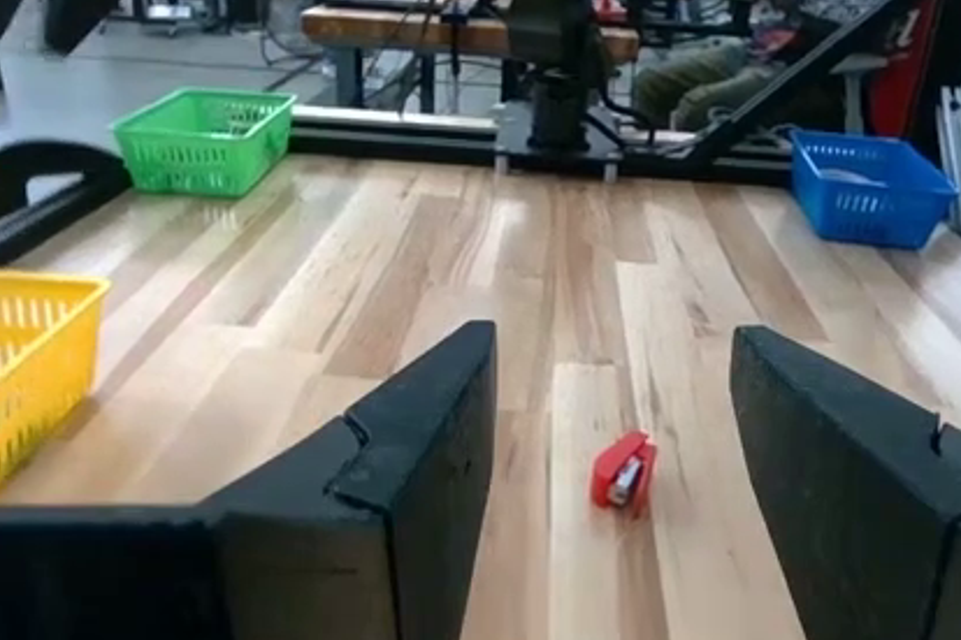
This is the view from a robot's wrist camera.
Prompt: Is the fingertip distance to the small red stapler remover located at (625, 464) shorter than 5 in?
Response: no

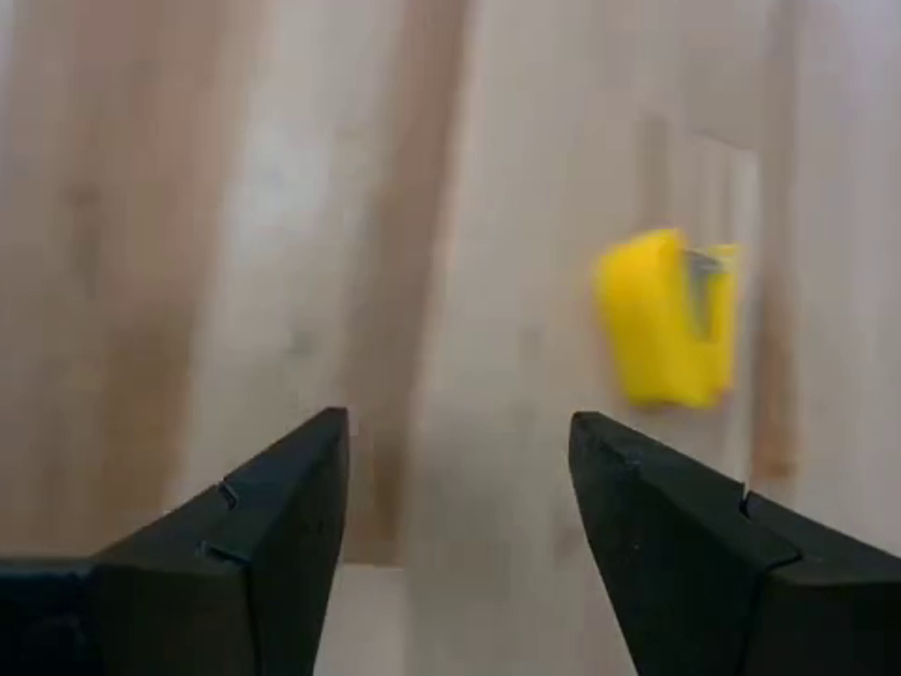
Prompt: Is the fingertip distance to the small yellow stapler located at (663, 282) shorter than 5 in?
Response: yes

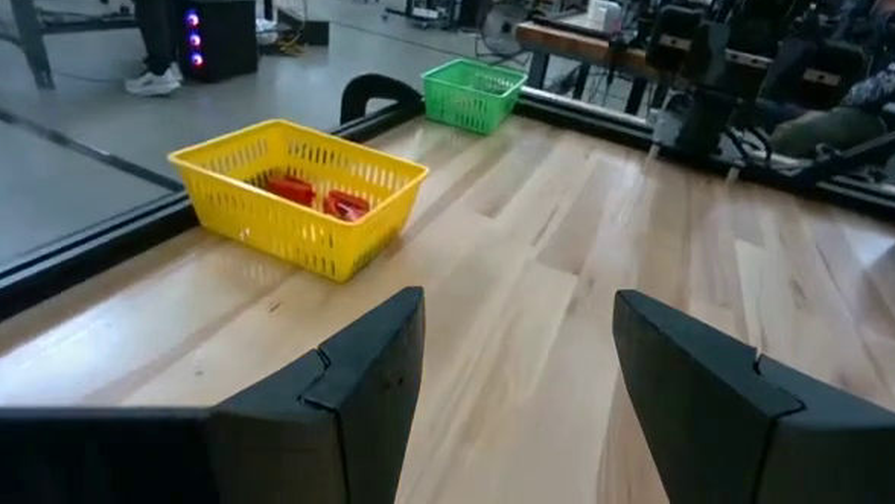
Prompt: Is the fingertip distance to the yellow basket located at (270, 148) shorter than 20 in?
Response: yes

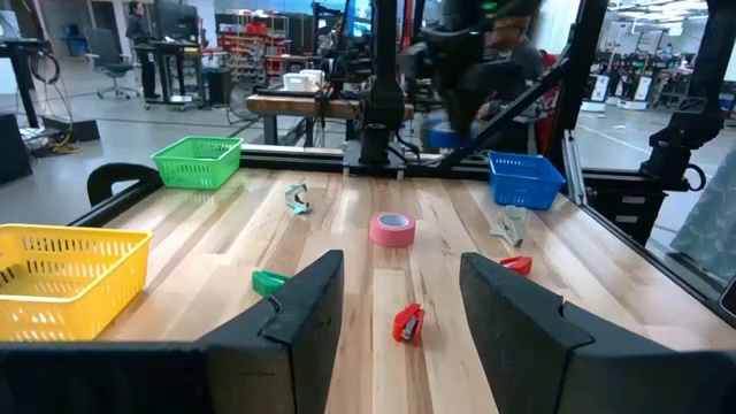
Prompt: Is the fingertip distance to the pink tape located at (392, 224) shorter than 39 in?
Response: yes

